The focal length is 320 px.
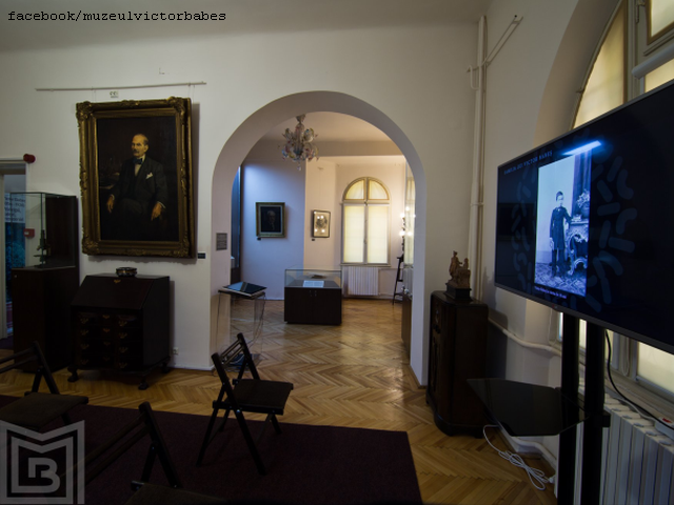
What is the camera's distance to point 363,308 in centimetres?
805

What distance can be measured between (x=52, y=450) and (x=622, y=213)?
3805 mm

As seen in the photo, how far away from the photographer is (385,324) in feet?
21.5

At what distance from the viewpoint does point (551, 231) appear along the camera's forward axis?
4.69 ft

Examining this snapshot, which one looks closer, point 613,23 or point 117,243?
point 613,23

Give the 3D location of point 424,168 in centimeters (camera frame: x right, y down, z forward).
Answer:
(97, -92, 350)

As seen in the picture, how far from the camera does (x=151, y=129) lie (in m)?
3.88

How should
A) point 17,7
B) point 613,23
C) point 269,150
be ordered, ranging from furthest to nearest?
point 269,150
point 17,7
point 613,23

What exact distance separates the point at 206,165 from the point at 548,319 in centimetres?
387

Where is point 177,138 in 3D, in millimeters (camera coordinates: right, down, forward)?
(-1910, -1368, 3807)

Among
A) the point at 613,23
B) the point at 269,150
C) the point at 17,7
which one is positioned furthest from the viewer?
the point at 269,150

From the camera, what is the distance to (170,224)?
391 centimetres

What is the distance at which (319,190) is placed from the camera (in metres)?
8.96

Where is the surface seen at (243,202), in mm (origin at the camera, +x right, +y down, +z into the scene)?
(-2569, -1379, 8766)

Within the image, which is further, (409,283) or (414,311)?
(409,283)

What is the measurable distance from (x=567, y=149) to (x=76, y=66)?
18.1 ft

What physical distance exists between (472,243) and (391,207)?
6022 mm

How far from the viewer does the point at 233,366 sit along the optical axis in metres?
4.05

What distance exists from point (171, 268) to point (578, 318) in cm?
412

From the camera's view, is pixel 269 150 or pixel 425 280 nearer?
pixel 425 280

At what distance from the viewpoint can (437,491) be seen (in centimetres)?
214

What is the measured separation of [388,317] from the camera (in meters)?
7.20

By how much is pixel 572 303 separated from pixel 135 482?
201 centimetres
